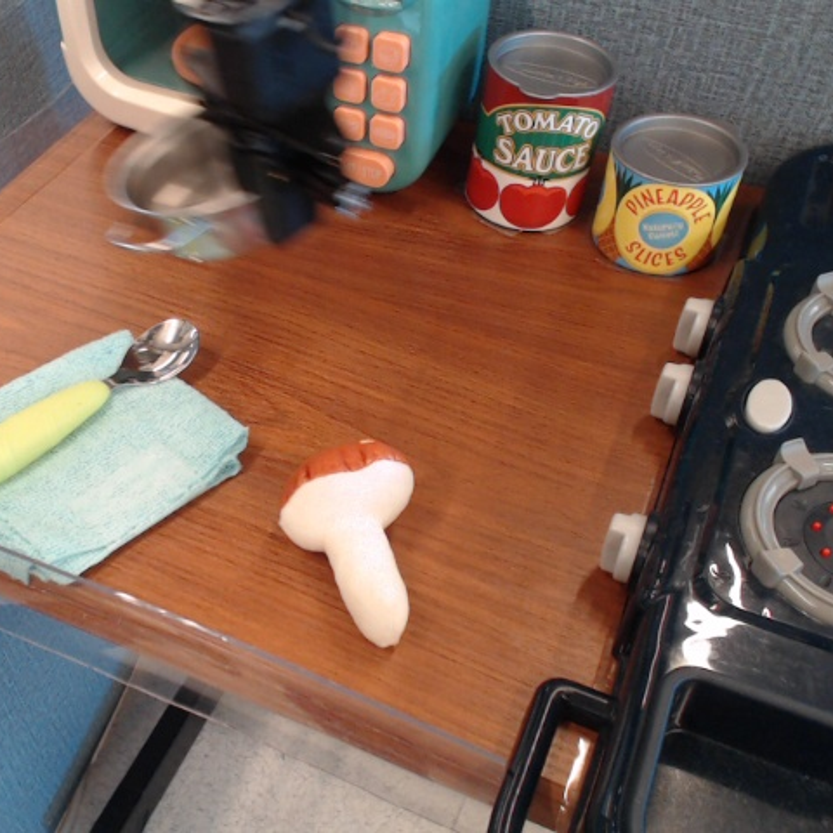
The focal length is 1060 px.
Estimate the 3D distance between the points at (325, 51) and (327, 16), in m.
0.014
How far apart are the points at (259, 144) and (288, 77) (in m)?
0.039
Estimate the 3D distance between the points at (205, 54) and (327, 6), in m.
0.073
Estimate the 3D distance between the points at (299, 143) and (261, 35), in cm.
4.3
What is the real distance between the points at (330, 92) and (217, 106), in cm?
5.9
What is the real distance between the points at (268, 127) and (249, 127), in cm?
1.0
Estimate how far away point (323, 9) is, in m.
0.399
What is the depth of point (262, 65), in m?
0.395
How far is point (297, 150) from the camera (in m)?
0.407
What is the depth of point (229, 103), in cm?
42.2
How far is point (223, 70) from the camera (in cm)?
41.0
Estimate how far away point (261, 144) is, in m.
0.437
